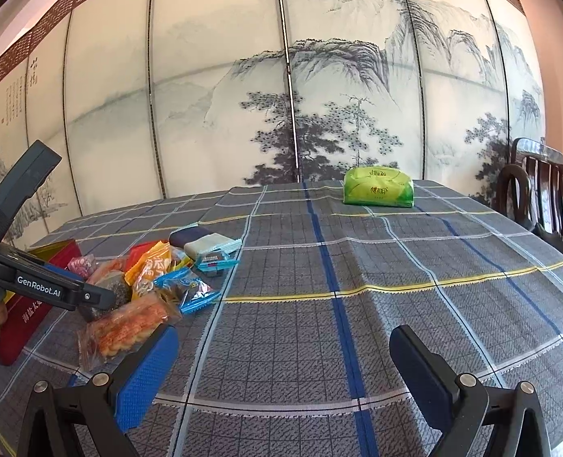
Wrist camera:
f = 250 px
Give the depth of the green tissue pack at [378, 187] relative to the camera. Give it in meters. Looks like 0.430 m.
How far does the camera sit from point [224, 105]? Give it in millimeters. It's about 741 mm away.
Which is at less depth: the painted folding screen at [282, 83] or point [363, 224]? It's point [363, 224].
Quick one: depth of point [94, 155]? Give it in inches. The camera is 31.4 in from point [94, 155].
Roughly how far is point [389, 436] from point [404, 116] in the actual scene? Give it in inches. ~36.7 in
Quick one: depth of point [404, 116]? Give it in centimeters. I'd estimate 76.0 cm.
